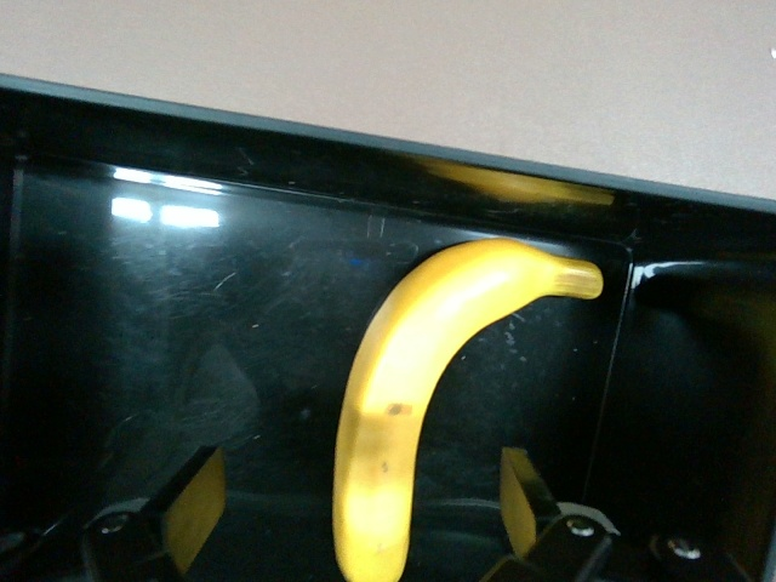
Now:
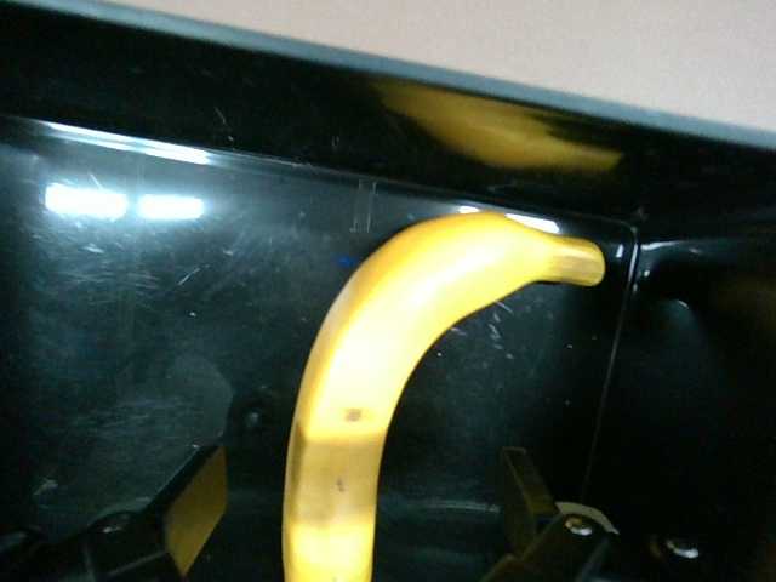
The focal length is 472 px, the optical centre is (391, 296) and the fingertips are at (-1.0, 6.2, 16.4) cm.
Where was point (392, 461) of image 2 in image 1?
[423, 449]
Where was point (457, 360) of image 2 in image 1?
[478, 363]
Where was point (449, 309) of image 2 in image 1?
[473, 321]
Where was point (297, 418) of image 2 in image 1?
[347, 412]
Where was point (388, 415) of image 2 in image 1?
[423, 409]
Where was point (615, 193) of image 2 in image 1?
[610, 223]
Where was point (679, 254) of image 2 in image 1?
[669, 269]
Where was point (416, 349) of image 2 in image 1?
[447, 354]
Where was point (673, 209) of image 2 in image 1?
[661, 235]
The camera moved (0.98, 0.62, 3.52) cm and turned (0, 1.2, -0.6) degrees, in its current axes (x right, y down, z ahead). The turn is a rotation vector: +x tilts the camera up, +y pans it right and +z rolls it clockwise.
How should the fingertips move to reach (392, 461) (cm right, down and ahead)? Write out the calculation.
In image 1: (423, 449)
Lens distortion: small
Corrected for the turn = (423, 449) rotated by (0, -1.2, 0.6) degrees = (411, 449)
Disparity in x = 411 − 392 = 19 px
Pixels from centre = 411 − 391 = 20 px
Depth = (focal length × move right − pixels from centre × move ahead) / disparity = (472 × 0.98 − 20 × 3.52) / 19 = (462.56 − 70.4) / 19 = 392.16 / 19 = 20.6 cm
Right of the camera = (x − centre x) × depth / focal length = (392 − 391) × 20.6 / 472 = 0.0 cm
Down from the camera = (y − centre y) × depth / focal length = (461 − 296) × 20.6 / 472 = 7.2 cm
Offset = (right, down, depth) − fingertips = (0.0, 7.2, 20.6) − (-1.0, 6.2, 16.4) = (1.0, 1.0, 4.2) cm
Between the fingers? no
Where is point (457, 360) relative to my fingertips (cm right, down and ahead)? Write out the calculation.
In image 1: (478, 363)
Lens distortion: small
Corrected for the turn = (478, 363) rotated by (0, -1.2, 0.6) degrees = (467, 364)
Disparity in x = 467 − 457 = 10 px
Pixels from centre = 467 − 391 = 76 px
Depth = (focal length × move right − pixels from centre × move ahead) / disparity = (472 × 0.98 − 76 × 3.52) / 10 = (462.56 − 267.52) / 10 = 195.04 / 10 = 19.5 cm
Right of the camera = (x − centre x) × depth / focal length = (457 − 391) × 19.5 / 472 = 2.7 cm
Down from the camera = (y − centre y) × depth / focal length = (360 − 296) × 19.5 / 472 = 2.6 cm
Offset = (right, down, depth) − fingertips = (2.7, 2.6, 19.5) − (-1.0, 6.2, 16.4) = (3.7, -3.6, 3.1) cm
Between the fingers? no
